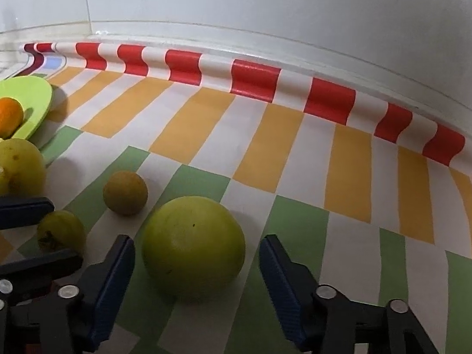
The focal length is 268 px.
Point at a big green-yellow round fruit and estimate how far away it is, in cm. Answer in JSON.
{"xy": [193, 247], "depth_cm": 10.3}
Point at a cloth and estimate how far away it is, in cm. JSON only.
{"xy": [280, 138], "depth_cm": 21.4}
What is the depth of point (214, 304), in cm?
12.4
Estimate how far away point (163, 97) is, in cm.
26.0
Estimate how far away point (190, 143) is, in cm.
21.1
